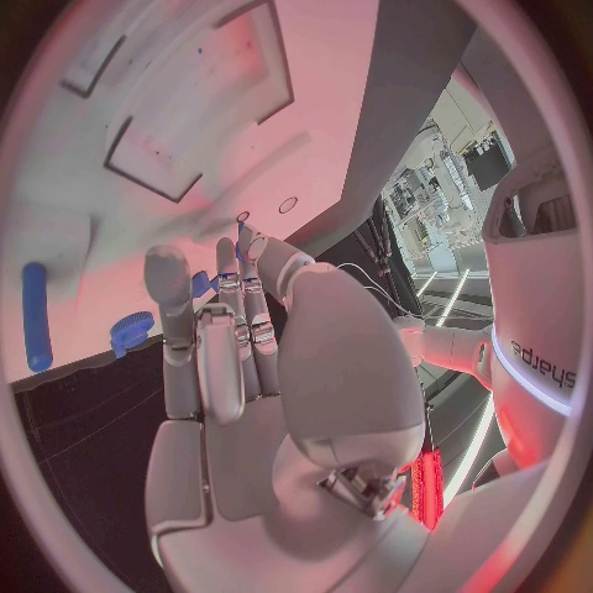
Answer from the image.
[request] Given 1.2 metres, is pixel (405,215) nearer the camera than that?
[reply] no
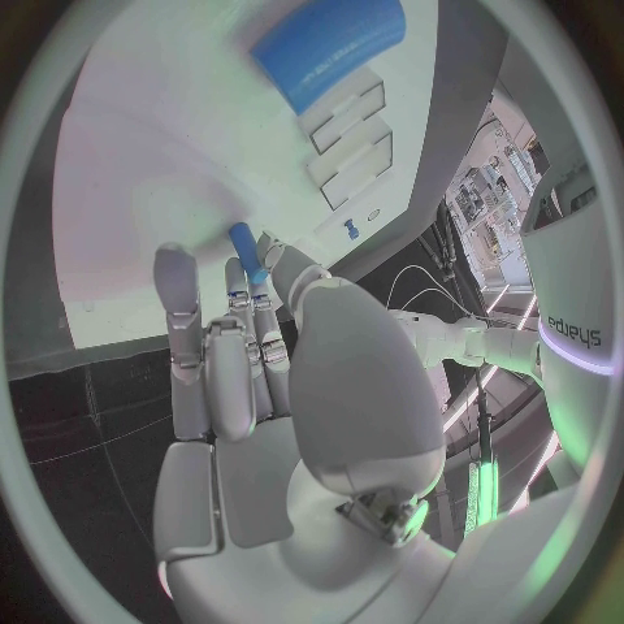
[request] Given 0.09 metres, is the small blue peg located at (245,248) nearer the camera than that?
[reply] no
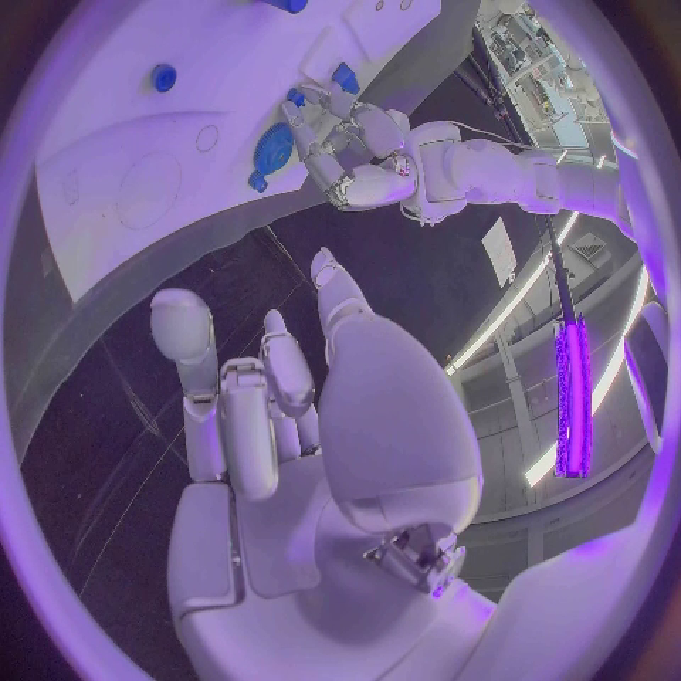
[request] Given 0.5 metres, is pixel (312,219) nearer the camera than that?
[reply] no
